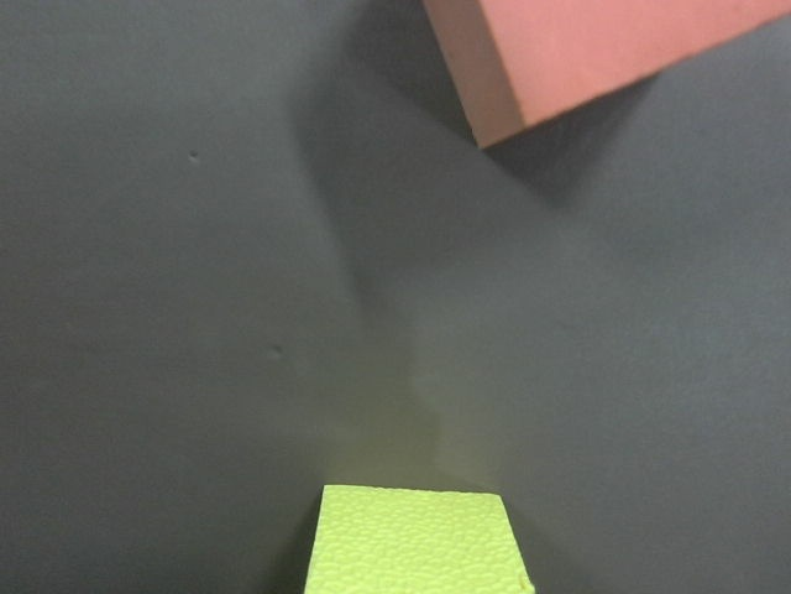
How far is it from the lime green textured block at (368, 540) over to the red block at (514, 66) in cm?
From the lime green textured block at (368, 540) to the red block at (514, 66) it is 12.9 cm.
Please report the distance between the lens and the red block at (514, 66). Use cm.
The red block at (514, 66) is at a depth of 11.0 cm.
